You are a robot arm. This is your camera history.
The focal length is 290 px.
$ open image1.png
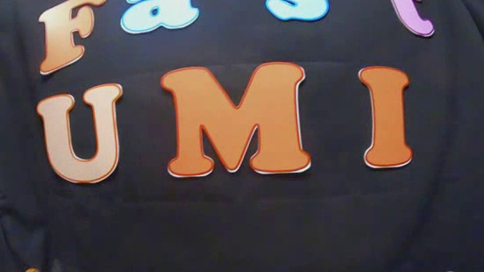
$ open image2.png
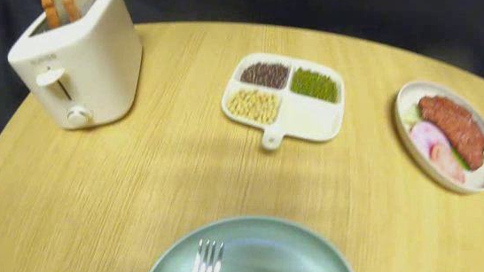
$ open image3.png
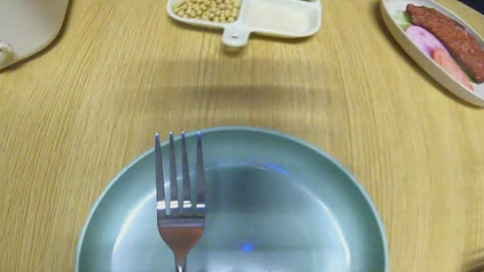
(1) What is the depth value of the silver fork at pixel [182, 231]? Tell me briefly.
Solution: Roughly 133 mm.
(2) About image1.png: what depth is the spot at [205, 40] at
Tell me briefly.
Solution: It's about 736 mm away.
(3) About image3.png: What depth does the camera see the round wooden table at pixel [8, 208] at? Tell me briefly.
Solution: It's roughly 192 mm from the lens.
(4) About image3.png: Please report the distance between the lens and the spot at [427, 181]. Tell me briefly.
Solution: The depth is 222 mm.
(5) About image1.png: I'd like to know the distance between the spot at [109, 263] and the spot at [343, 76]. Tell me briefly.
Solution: About 937 mm apart.
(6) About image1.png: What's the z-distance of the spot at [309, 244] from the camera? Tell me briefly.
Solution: I'd estimate 733 mm.
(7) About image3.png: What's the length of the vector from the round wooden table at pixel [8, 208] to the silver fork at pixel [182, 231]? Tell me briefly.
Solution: About 191 mm.
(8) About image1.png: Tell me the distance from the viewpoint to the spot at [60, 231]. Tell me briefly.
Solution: It's 758 mm away.
